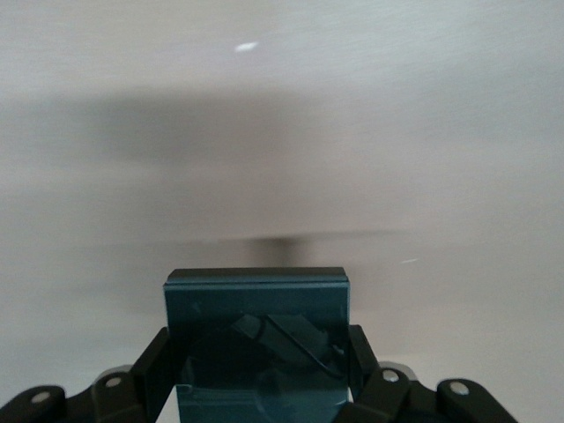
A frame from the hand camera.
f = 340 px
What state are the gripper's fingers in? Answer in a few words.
Closed around an object

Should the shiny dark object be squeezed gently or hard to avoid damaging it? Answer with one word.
Gently

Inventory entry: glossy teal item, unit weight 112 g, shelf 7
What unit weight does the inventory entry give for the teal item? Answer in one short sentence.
The unit weight is listed as 112 g.

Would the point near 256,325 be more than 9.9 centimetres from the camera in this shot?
Yes.

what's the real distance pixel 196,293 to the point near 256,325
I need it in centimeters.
2.5 centimetres.

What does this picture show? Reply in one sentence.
Two black gripper fingers are on either side of a glossy, dark teal, box-like object in front of a pale, plain surface.

